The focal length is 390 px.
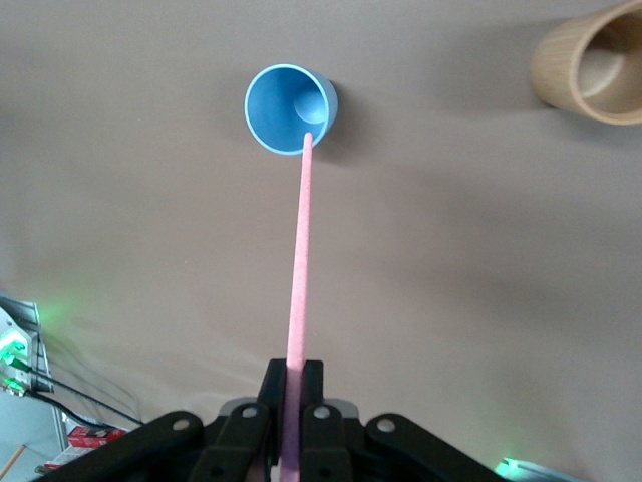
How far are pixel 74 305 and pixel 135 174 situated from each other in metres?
0.304

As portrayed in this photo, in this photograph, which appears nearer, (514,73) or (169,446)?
(169,446)

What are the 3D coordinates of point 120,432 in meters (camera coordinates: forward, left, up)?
(0.802, 0.423, -0.396)

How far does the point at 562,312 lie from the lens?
479mm

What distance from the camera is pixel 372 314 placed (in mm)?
542

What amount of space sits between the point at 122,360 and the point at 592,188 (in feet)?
2.529

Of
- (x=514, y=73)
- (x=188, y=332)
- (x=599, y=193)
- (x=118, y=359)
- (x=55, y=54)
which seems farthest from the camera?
(x=118, y=359)

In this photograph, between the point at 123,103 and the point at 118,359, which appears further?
the point at 118,359

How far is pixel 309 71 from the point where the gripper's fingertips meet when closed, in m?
0.272

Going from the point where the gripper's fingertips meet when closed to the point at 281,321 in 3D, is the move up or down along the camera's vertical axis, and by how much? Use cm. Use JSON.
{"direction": "down", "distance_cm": 5.9}

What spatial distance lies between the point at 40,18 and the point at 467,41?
507 millimetres

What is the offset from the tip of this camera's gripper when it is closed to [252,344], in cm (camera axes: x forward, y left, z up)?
(45.4, 10.3, -10.3)

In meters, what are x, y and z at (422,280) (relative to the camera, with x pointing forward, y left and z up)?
(0.504, -0.129, -0.049)

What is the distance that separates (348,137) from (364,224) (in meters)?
0.110

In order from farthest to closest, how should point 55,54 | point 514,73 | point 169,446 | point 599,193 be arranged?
point 55,54, point 599,193, point 514,73, point 169,446

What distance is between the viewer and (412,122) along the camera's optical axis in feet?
1.403

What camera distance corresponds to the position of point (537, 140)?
1.333ft

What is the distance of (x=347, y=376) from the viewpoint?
599 millimetres

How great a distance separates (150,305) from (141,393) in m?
0.218

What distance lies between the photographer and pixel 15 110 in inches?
21.21

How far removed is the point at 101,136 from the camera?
0.523m

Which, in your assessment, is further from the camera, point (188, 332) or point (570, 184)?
point (188, 332)

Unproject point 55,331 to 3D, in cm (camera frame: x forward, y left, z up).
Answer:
(71.6, 49.9, -16.6)

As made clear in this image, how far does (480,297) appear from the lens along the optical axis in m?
0.496

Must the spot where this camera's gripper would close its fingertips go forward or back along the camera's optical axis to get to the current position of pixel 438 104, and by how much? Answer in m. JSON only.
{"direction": "forward", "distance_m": 0.250}

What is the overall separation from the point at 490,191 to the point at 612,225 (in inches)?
5.38

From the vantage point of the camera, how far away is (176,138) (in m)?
0.501
